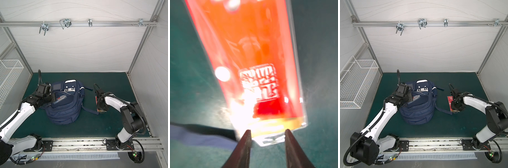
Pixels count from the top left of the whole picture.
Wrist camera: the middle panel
- TCP correction for the red book near [259, 58]: left by 0.4 cm, up by 6.8 cm
- tool tip to the red book near [259, 58] along axis: 2.7 cm
